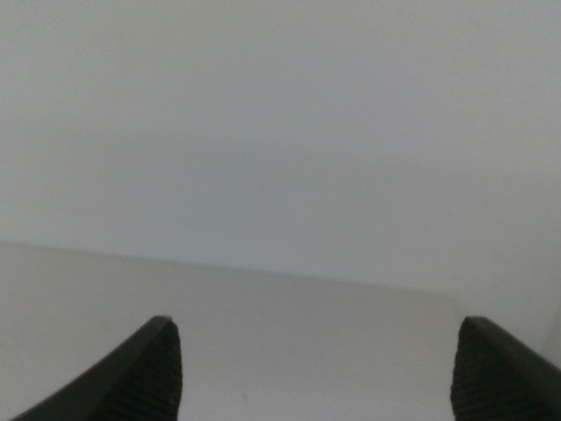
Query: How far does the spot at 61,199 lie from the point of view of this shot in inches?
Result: 25.3
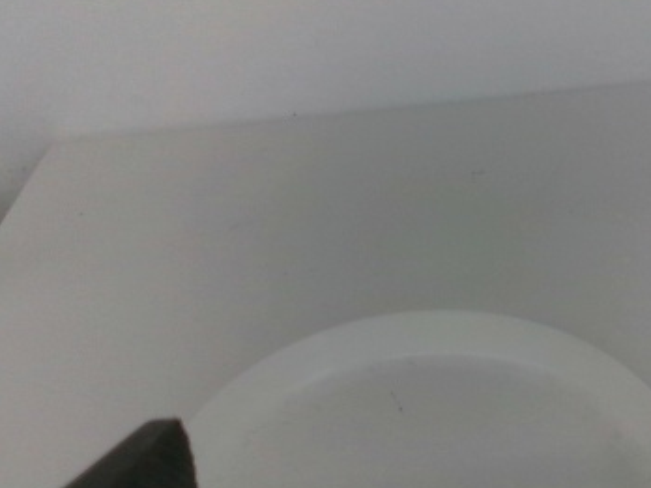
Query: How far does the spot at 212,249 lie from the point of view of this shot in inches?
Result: 18.9
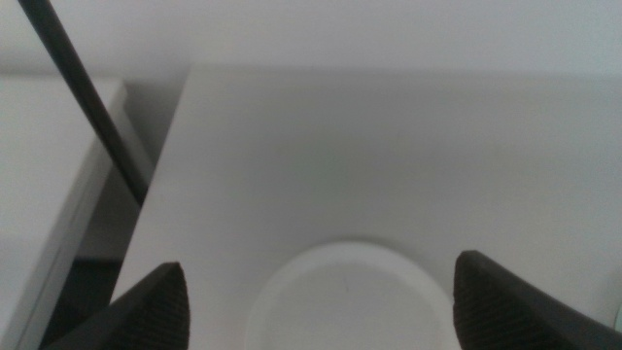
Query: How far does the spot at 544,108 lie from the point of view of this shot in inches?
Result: 22.0
